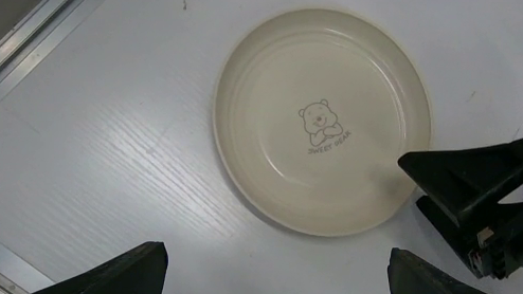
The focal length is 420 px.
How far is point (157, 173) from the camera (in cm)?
34.1
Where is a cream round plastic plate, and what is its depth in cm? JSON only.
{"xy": [320, 107], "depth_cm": 37.6}
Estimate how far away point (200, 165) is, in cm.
34.9
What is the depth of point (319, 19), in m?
0.374
